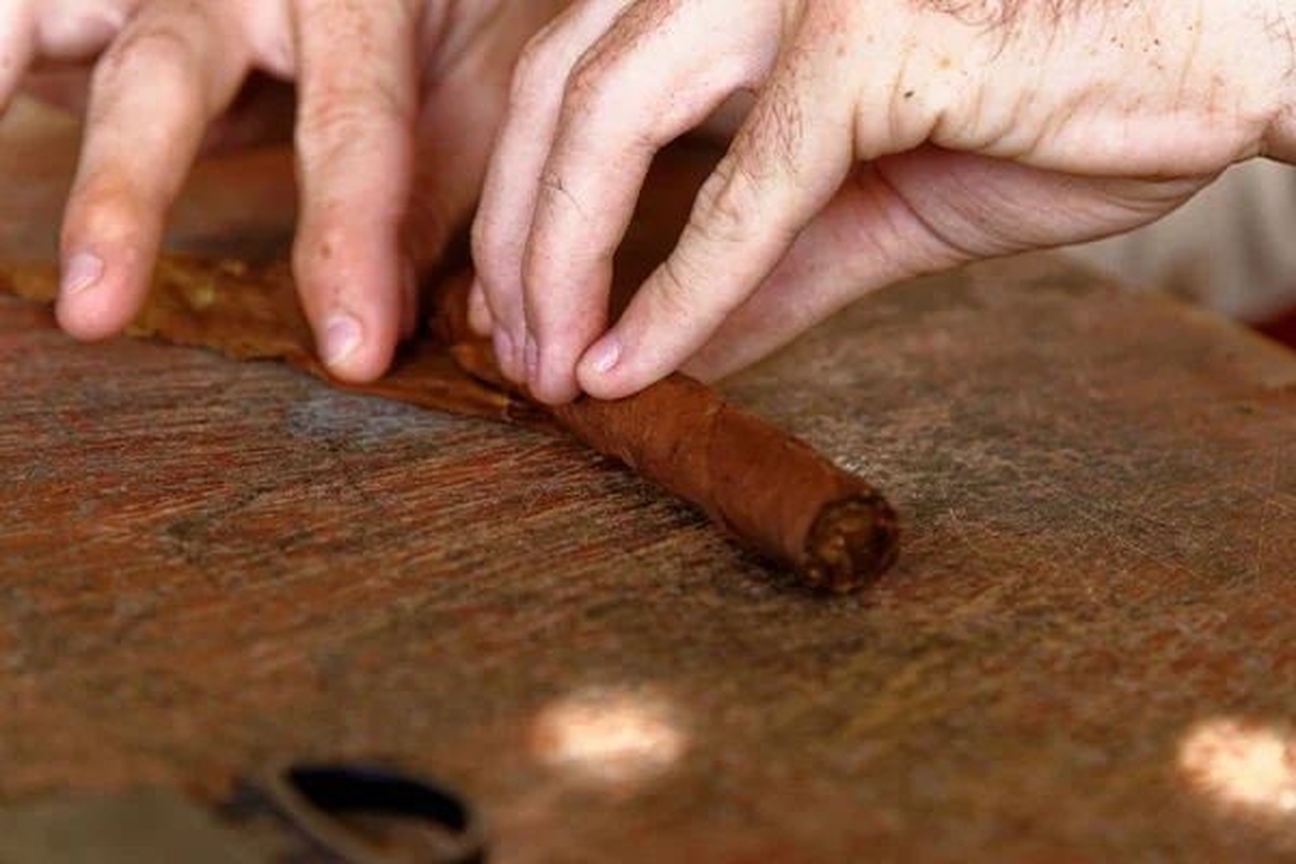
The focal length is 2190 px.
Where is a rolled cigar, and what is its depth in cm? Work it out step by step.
Pixel: (720, 467)
Endpoints: (439, 316), (893, 558)
Apparent size = √((893 − 439)² + (558 − 316)²) = 514 px
True size ≈ 9.3 cm
Depth = focal length × true size / apparent size = 2190 × 9.3 / 514 = 39.6 cm
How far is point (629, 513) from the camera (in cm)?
41.3
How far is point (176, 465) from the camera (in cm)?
41.7
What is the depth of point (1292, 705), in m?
0.365
